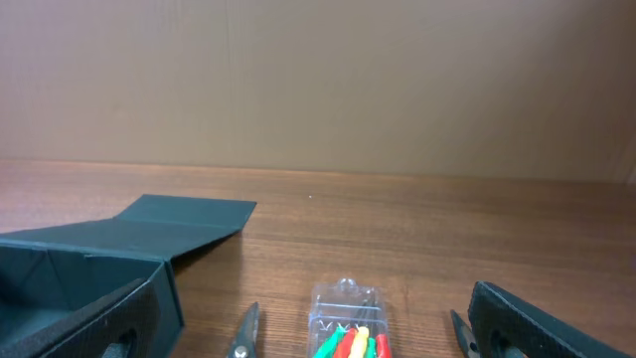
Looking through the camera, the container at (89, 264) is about 29 centimetres away.
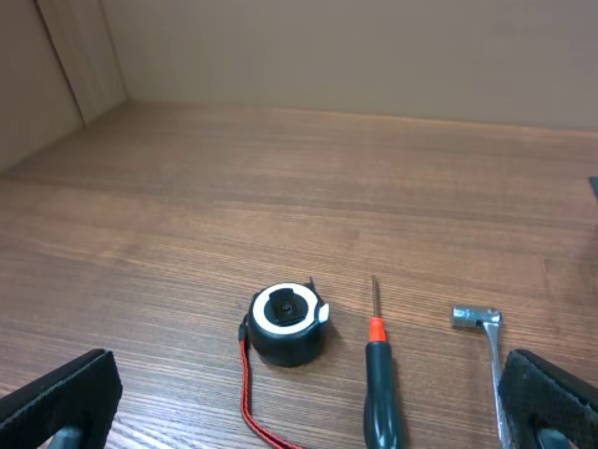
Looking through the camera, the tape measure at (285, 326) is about 26 centimetres away.
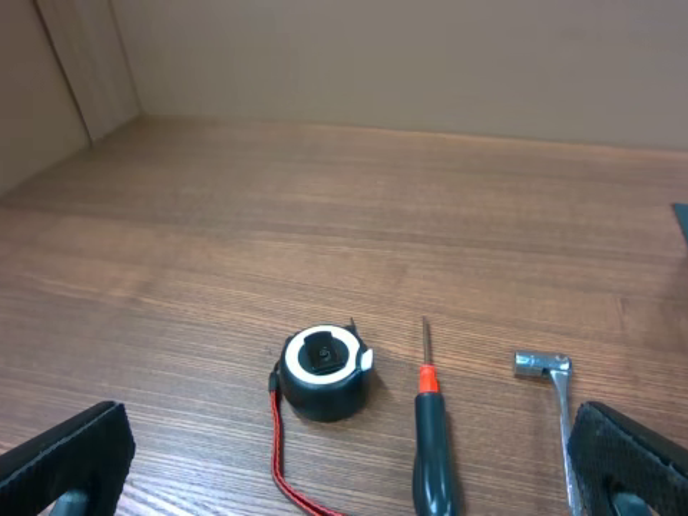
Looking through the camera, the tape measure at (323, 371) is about 27 centimetres away.
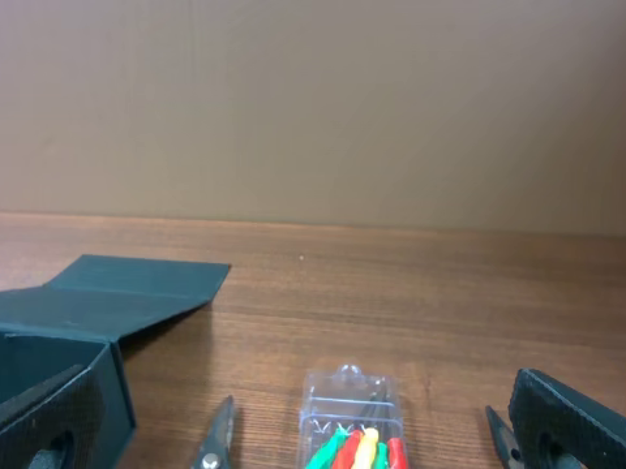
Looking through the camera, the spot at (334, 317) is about 44 centimetres away.
